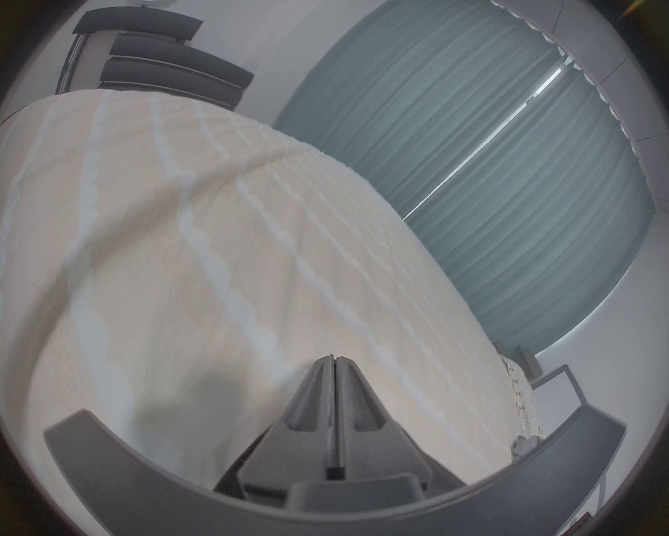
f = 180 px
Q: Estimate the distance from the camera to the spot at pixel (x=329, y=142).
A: The camera is separated from the spot at pixel (x=329, y=142) by 56 inches.
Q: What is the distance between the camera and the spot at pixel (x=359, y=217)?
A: The image puts the spot at pixel (x=359, y=217) at a depth of 15 inches.
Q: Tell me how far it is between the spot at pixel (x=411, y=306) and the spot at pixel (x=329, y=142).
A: Going straight from the spot at pixel (x=411, y=306) to the spot at pixel (x=329, y=142) covers 65 inches.
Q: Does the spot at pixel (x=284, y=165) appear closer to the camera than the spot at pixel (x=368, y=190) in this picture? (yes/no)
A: Yes
